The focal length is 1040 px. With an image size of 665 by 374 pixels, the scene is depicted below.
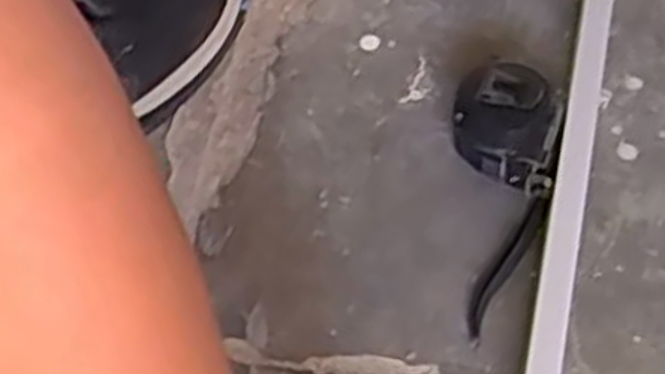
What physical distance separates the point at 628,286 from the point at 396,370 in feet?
0.424

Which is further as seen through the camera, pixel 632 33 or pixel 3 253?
pixel 632 33

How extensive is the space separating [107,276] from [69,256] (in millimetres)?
10

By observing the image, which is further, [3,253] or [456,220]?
[456,220]

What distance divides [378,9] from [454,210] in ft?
0.518

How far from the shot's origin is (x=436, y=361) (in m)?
0.508

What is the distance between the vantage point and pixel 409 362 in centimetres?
51.0

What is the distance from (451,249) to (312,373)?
0.099 metres

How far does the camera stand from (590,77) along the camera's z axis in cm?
60.2

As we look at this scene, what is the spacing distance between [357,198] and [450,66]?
107 millimetres

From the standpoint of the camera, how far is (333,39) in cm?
63.6

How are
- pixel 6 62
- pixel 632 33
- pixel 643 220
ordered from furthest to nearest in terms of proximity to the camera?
pixel 632 33 → pixel 643 220 → pixel 6 62

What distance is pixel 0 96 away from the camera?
218 mm

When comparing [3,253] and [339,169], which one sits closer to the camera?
[3,253]

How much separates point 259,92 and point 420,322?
0.183 meters

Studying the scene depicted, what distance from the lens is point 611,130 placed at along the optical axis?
582 mm

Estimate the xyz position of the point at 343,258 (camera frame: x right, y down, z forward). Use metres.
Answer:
(0.006, 0.037, 0.544)

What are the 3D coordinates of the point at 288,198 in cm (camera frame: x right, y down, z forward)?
(-2.4, 0.6, 57.2)

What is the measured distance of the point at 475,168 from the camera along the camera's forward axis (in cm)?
56.0

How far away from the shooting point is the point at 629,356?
501 mm

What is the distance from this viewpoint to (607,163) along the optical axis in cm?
57.0

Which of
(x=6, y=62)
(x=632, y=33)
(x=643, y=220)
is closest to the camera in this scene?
(x=6, y=62)

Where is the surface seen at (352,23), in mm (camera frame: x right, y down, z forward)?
(13, -101, 644)
